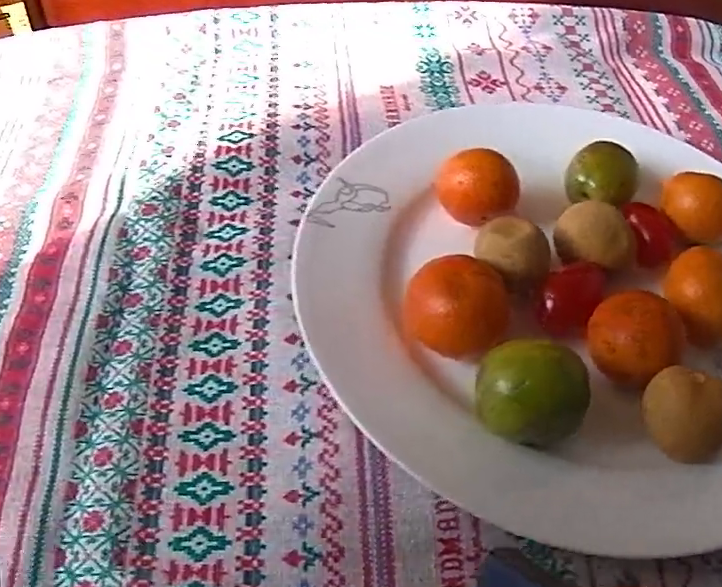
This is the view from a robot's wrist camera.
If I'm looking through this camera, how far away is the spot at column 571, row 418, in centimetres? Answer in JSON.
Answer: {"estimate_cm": 19.6}
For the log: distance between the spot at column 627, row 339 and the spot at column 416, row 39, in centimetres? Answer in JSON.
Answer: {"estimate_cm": 22.5}
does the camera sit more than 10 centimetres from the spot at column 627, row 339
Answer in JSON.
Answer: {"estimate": true}
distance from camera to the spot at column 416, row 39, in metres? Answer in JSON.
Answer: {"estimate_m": 0.376}
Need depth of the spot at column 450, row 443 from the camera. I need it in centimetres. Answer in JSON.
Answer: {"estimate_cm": 20.3}
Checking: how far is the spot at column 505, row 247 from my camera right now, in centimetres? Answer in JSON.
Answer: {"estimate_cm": 23.4}
